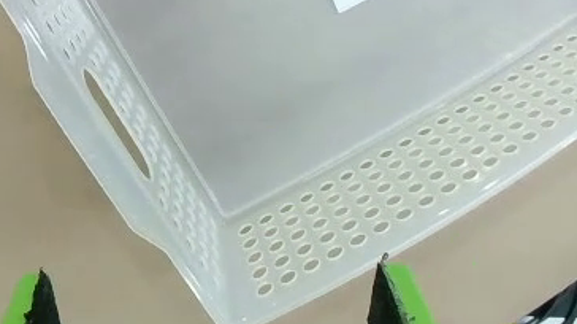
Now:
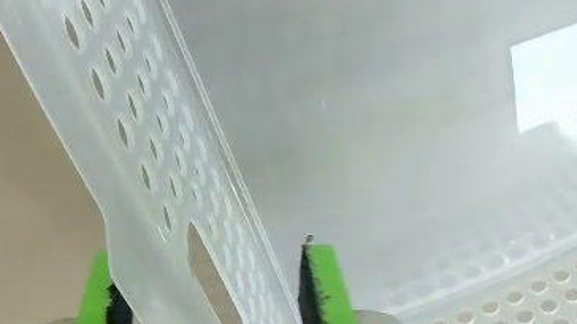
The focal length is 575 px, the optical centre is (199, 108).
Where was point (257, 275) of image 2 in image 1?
[162, 145]
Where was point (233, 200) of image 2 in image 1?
[136, 91]
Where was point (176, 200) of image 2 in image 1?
[75, 52]
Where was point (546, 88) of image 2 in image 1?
out of view
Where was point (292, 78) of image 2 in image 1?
out of view
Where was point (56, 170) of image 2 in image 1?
[12, 90]
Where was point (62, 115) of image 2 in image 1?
out of view
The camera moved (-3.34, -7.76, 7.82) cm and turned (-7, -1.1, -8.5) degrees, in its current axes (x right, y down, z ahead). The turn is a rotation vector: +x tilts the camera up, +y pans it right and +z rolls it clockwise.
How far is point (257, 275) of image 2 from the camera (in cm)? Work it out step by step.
In image 1: (162, 145)
Lens distortion: small
Corrected for the turn = (162, 145) rotated by (7, 1.1, 8.5) degrees = (173, 70)
Disparity in y = 70 - 275 = -205 px
Pixels from centre = 70 - 108 = -38 px
Depth = (focal length × move down - pixels from centre × move ahead) / disparity = (575 × (-7.76) - (-38) × 7.82) / (-205) = (-4462 - (-297.16)) / (-205) = -4164.84 / (-205) = 20.3 cm
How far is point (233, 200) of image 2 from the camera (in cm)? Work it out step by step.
In image 1: (136, 91)
Lens distortion: small
Corrected for the turn = (136, 91) rotated by (7, 1.1, 8.5) degrees = (155, 12)
Disparity in y = 12 - 200 = -188 px
Pixels from centre = 12 - 108 = -96 px
Depth = (focal length × move down - pixels from centre × move ahead) / disparity = (575 × (-7.76) - (-96) × 7.82) / (-188) = (-4462 - (-750.72)) / (-188) = -3711.28 / (-188) = 19.7 cm
